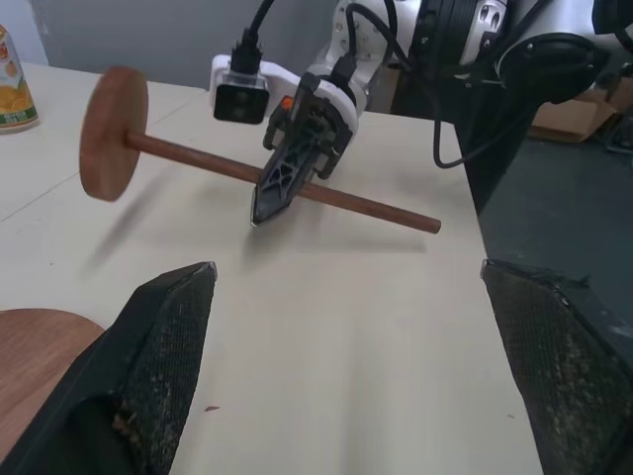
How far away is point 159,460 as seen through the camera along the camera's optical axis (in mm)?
66

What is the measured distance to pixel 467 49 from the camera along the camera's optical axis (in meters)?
0.299

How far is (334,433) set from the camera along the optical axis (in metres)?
0.195

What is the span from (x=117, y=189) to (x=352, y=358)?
195 millimetres

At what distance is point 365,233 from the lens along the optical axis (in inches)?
13.16

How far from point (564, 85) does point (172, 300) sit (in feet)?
1.059

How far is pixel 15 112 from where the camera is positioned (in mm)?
443

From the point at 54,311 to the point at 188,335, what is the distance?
193 millimetres

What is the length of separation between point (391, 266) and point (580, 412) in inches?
9.38

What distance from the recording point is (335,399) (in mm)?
210

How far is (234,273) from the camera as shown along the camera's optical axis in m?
0.279

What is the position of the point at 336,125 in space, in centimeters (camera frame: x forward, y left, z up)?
(28.6, -1.5, 8.3)

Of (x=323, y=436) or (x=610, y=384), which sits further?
(x=323, y=436)

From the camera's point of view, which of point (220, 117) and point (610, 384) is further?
point (220, 117)

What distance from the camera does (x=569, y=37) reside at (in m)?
0.266

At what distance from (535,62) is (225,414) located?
12.13 inches

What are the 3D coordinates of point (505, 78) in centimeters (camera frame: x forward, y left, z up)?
(29.6, -14.5, 12.3)

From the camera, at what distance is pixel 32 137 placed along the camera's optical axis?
17.73 inches

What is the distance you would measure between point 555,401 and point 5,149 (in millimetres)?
531

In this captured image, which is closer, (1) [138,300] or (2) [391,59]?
(1) [138,300]

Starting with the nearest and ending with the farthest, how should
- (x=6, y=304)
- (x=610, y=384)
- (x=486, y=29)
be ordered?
(x=610, y=384)
(x=6, y=304)
(x=486, y=29)

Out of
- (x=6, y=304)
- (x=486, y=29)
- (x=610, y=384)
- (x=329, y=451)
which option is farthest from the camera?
(x=486, y=29)

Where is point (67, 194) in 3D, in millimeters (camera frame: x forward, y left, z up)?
(350, 225, 40)
